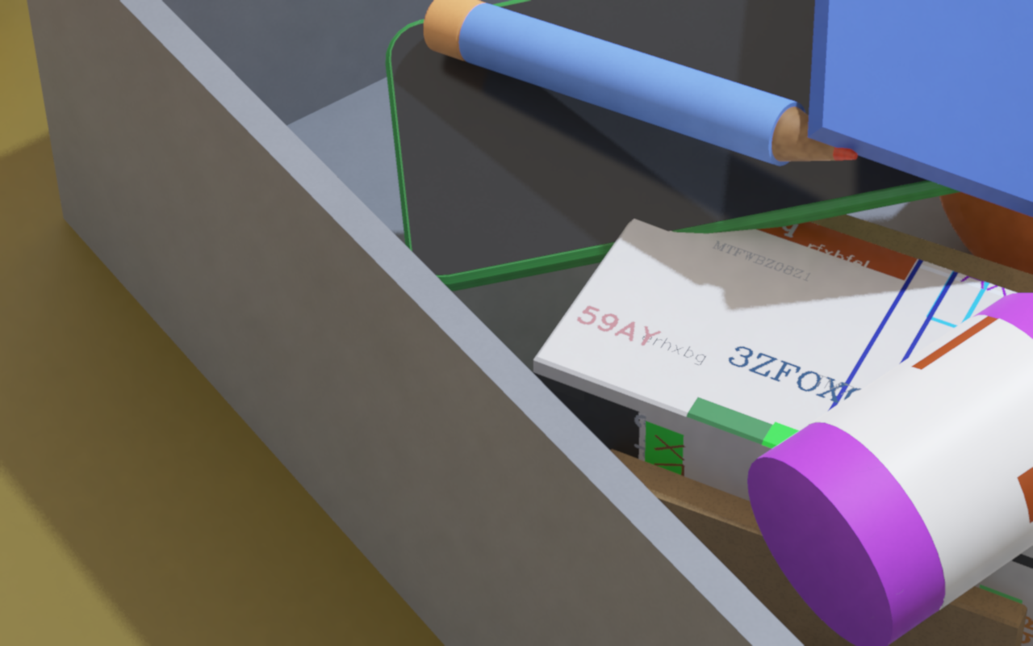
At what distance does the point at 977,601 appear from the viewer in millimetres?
723

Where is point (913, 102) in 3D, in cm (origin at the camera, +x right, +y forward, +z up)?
(9.6, 74.1, 5.3)

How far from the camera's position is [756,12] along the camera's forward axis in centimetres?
79.3

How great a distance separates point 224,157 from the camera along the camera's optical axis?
748 millimetres

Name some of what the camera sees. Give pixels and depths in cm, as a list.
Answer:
- marker (626, 81): 76.1 cm

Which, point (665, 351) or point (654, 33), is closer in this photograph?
point (665, 351)

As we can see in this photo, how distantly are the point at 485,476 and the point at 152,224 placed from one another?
0.159 meters

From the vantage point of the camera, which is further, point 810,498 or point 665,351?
point 665,351

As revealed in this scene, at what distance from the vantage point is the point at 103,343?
0.845 m

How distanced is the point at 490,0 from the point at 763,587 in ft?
0.801

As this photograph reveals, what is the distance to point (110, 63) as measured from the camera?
78.7 cm

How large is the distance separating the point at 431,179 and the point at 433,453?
0.338 feet

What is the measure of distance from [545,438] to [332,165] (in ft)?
0.806

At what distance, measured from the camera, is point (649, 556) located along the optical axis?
0.643m

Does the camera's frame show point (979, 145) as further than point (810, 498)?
Yes

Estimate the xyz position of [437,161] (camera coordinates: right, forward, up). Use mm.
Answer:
(-20, 799, 42)

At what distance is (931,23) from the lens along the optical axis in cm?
75.3

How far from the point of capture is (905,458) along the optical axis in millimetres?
665
